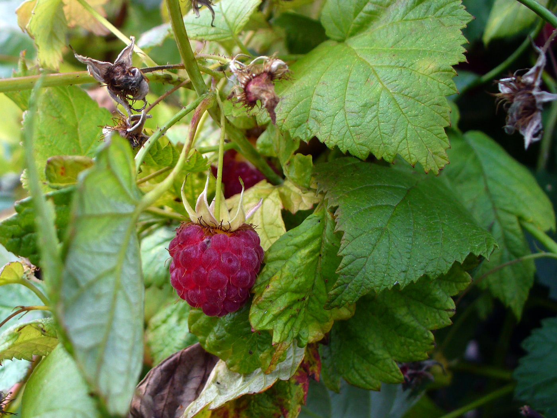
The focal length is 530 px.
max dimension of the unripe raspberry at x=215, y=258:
26 mm
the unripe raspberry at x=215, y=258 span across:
18 mm
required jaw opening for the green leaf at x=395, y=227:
36 mm
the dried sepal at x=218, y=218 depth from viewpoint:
106 mm
